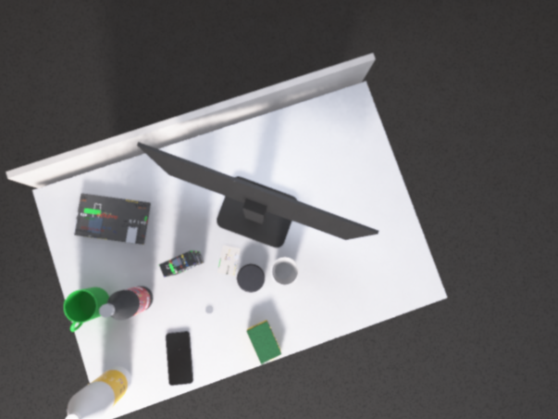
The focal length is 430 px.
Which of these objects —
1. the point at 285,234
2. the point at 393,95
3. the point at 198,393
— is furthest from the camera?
the point at 393,95

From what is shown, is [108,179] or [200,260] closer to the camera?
[200,260]

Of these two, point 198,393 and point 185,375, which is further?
point 198,393

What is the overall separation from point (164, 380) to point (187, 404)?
1.014 meters

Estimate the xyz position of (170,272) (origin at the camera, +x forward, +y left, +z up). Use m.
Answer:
(1.119, 0.283, -0.164)

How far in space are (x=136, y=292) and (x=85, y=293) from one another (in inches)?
9.08

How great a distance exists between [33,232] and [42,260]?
0.497ft

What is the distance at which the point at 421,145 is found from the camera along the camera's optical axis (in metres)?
2.357

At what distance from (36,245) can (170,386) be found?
136.3 cm

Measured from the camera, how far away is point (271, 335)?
125.5 centimetres

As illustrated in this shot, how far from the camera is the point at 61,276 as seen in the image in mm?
1276

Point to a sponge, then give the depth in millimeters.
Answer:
(264, 341), 1251 millimeters

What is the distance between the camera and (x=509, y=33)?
2.454 metres

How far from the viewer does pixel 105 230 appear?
1.277m

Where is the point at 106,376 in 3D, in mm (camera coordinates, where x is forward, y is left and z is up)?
(1146, 465, -451)

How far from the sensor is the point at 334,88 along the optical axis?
142.9 cm

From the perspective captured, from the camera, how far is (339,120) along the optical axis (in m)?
1.374

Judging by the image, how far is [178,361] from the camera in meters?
1.259

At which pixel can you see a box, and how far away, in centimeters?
(112, 219), 128.2 centimeters

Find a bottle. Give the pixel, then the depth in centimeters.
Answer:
[127,303], 106.9 centimeters
